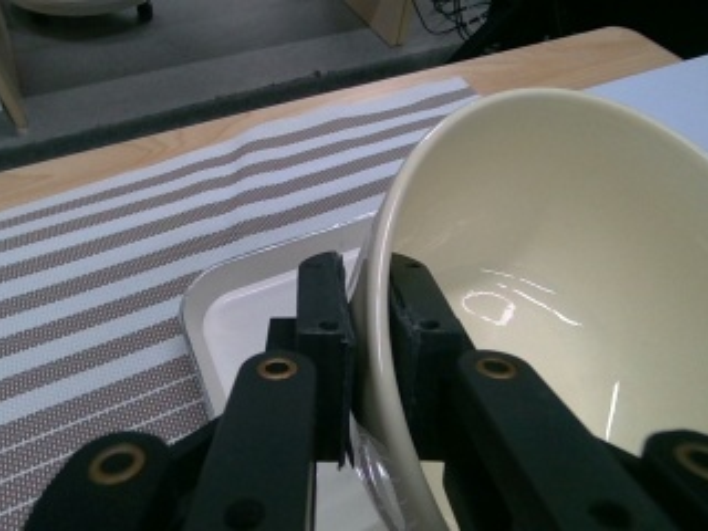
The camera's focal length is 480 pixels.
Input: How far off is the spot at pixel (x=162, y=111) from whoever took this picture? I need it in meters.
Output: 1.278 meters from the camera.
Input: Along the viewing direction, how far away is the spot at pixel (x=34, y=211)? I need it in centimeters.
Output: Roughly 27.5 centimeters from the viewpoint.
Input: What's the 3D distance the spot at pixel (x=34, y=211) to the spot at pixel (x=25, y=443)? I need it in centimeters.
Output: They're about 14.7 centimeters apart.
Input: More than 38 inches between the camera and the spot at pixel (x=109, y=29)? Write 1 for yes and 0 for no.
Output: 1
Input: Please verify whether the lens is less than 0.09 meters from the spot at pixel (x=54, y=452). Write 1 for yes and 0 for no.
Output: 0
